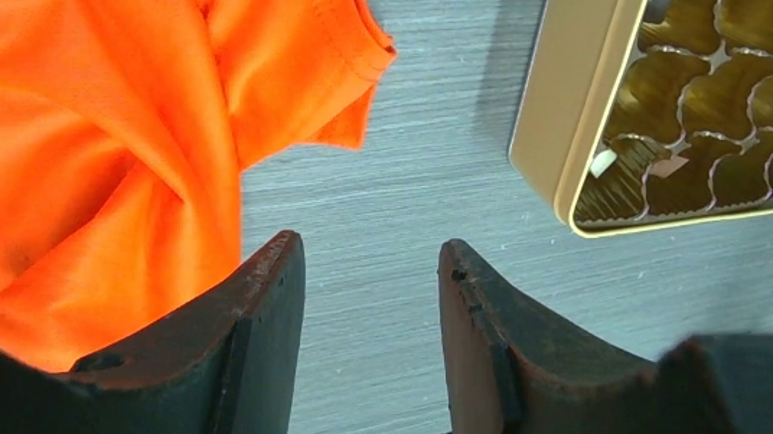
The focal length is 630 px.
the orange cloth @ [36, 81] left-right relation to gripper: left
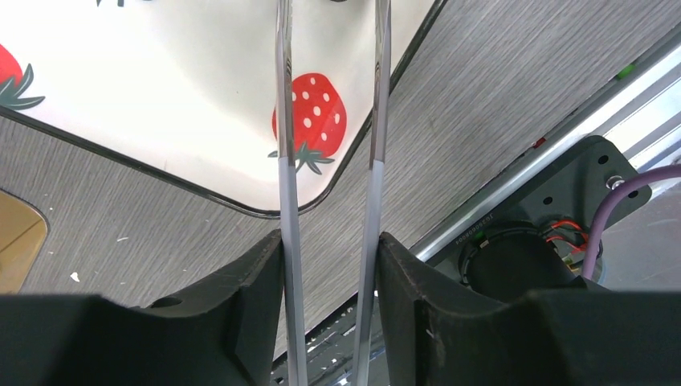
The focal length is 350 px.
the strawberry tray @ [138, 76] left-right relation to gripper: left
